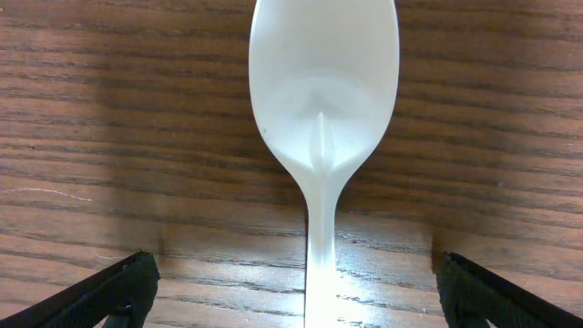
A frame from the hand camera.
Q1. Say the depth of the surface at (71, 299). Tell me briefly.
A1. Around 63 mm.

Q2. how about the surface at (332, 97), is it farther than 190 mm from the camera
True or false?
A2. false

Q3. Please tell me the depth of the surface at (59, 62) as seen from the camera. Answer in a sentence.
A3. The camera is 88 mm from the surface at (59, 62).

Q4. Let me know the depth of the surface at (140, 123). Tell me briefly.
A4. Approximately 91 mm.

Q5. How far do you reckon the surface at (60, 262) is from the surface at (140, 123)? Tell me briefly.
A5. Around 61 mm, point to point.

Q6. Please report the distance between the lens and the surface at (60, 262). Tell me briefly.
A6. Approximately 104 mm.

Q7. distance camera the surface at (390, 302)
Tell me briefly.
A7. Estimated at 104 mm.

